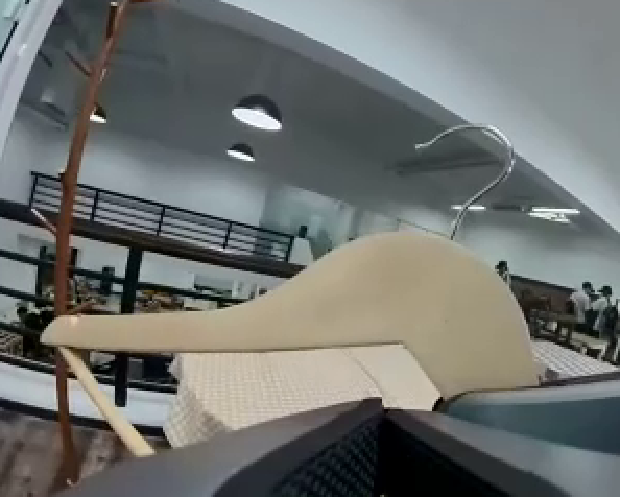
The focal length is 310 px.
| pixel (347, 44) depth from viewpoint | 160.8 cm |
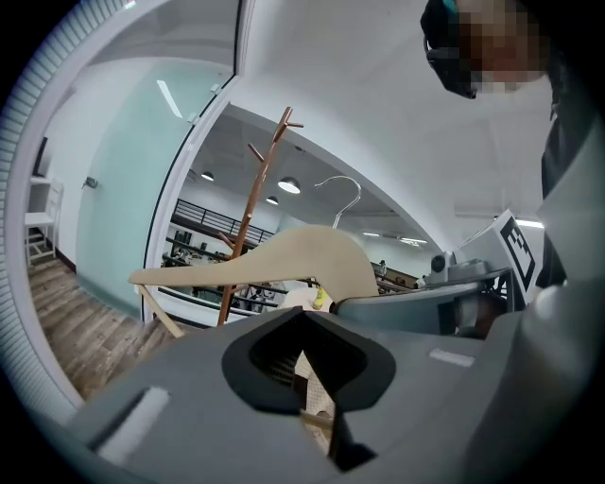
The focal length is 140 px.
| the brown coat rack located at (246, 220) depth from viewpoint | 64.3 cm |
